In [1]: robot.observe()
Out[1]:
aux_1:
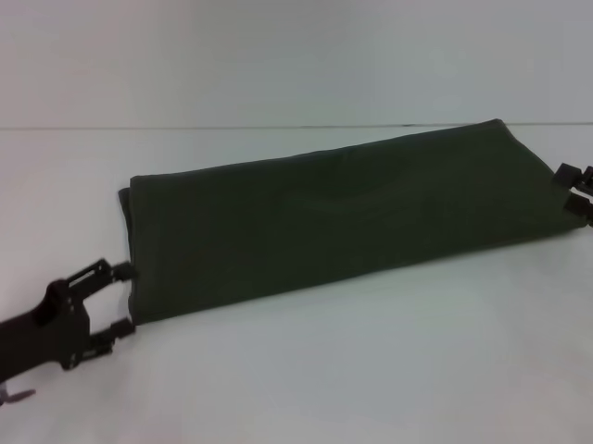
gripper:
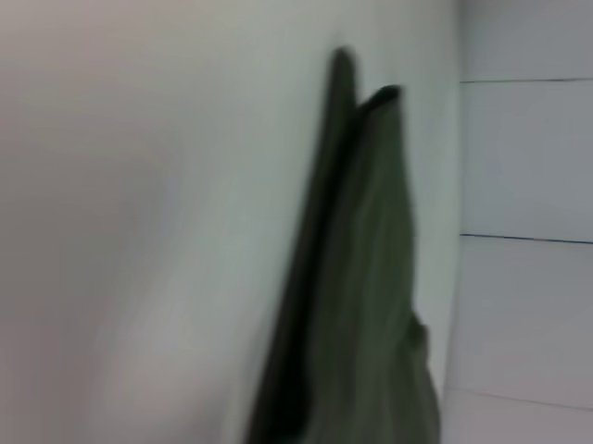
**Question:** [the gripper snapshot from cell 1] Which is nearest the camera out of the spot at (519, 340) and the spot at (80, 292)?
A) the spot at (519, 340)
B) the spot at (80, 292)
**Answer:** B

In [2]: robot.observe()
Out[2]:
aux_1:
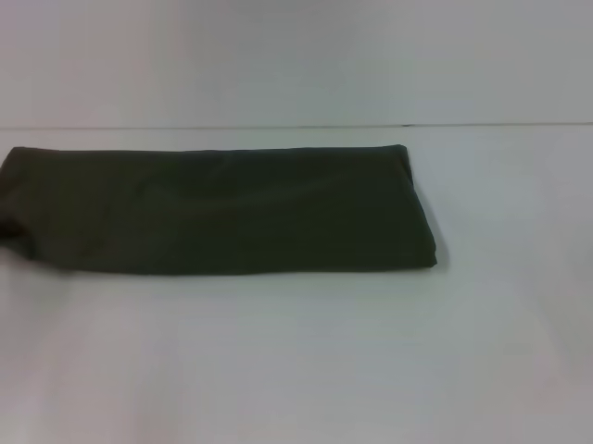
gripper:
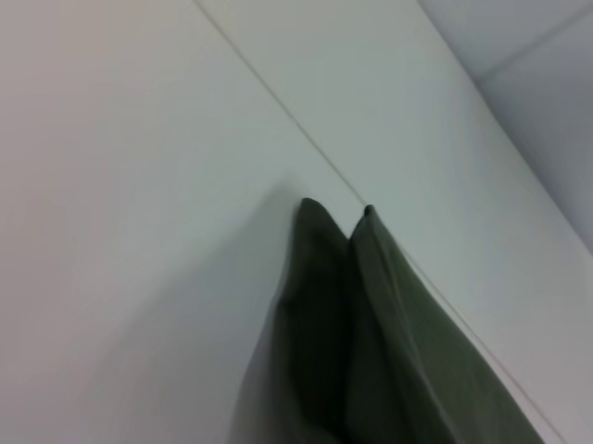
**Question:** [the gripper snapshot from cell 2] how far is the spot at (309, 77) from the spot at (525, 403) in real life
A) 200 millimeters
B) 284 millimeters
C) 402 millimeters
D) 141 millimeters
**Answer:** B

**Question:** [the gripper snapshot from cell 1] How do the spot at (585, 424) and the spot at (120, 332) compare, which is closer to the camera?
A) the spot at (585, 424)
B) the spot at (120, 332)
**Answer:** B

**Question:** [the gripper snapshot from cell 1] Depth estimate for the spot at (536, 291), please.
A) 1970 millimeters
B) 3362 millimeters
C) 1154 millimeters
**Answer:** C

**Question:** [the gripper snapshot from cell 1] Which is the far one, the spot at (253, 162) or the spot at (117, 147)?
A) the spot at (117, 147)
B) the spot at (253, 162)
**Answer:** B

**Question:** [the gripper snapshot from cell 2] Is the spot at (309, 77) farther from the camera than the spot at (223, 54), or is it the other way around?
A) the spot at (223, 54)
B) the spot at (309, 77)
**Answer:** B

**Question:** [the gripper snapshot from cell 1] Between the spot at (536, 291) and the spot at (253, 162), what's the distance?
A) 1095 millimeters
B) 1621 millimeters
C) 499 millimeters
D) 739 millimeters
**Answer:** A

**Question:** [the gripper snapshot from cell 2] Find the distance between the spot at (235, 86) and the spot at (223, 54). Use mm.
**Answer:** 22 millimeters.

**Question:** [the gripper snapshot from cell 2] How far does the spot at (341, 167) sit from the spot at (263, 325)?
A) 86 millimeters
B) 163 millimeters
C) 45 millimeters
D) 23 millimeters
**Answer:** B

